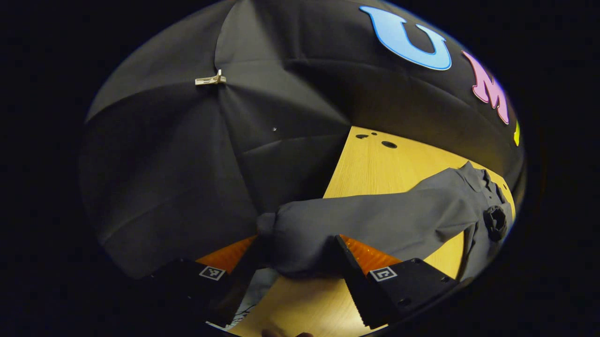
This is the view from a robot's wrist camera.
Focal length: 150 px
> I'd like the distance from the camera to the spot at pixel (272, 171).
21.6 inches.
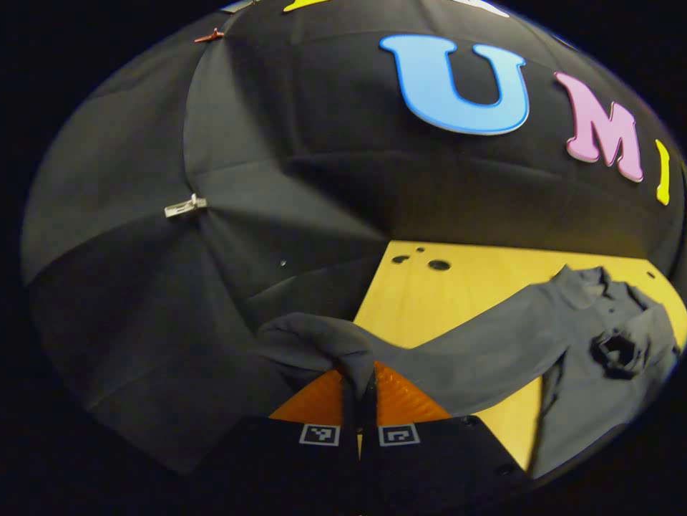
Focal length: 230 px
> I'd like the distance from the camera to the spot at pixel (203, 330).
17.5 inches.
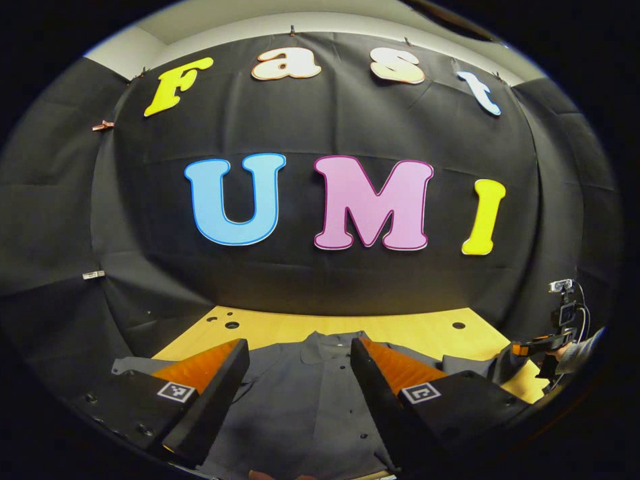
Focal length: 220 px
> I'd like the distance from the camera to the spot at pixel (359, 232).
25.2 inches.
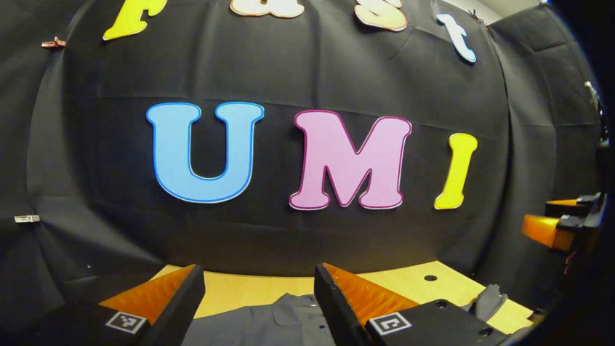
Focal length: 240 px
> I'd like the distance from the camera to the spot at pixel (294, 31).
22.6 inches.
